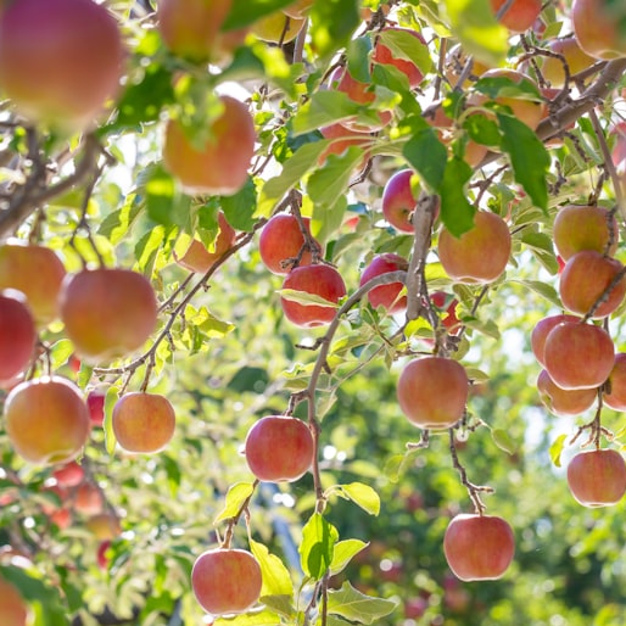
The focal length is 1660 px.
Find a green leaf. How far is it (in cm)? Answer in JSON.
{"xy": [526, 157], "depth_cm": 121.0}
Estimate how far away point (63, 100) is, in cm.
96.8
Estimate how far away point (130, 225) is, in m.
1.456
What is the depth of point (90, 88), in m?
0.978
